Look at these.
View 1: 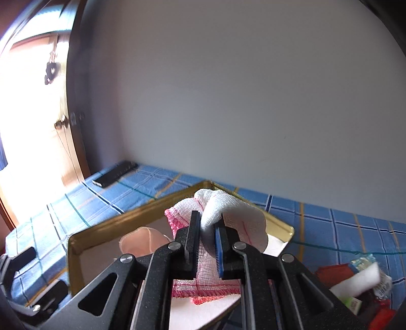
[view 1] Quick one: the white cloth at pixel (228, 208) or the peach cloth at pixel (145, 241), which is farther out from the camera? The peach cloth.
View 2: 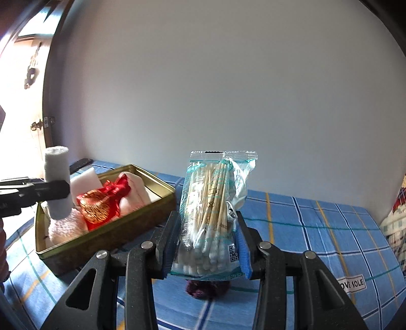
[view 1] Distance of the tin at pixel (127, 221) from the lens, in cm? Around 21.3 cm.
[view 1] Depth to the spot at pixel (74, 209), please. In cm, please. Around 27.4 cm.
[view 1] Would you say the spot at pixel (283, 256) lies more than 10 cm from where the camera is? No.
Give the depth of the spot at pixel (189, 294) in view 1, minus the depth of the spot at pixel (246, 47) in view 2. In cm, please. -18.2 cm.
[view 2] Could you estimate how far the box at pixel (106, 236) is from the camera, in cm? Around 19.3 cm.
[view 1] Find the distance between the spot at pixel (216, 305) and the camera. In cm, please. Around 13.0 cm.
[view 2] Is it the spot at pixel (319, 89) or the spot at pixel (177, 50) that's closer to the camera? The spot at pixel (319, 89).
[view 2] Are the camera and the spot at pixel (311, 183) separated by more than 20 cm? Yes.
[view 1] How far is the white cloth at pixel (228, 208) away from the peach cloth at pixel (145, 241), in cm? Around 13.0 cm.
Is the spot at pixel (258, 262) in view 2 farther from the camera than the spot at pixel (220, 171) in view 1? No.
